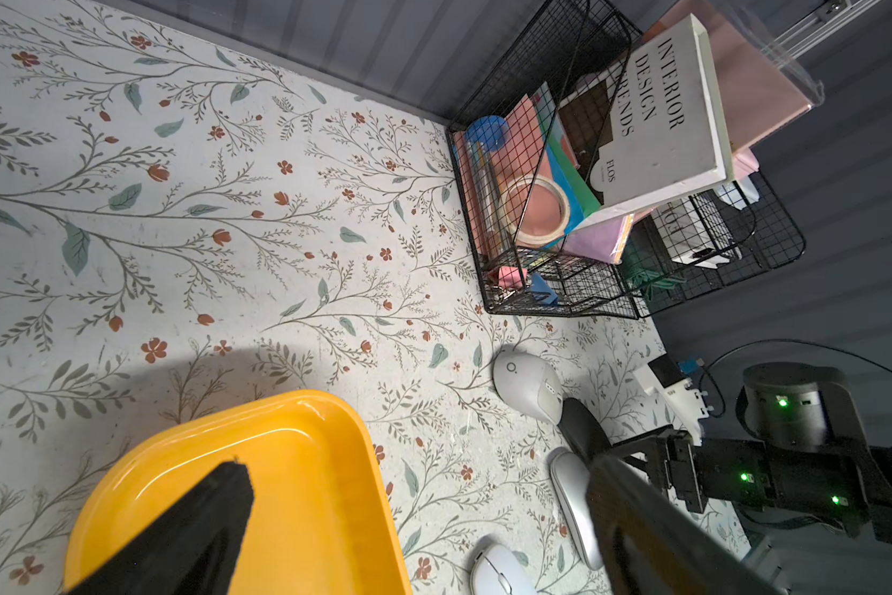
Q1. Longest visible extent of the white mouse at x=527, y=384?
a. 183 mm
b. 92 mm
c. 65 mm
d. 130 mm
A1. b. 92 mm

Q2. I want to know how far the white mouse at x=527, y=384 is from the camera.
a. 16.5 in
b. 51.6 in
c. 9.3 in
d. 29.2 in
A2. a. 16.5 in

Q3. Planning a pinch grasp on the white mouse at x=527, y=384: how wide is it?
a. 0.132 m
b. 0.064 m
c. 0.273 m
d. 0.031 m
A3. b. 0.064 m

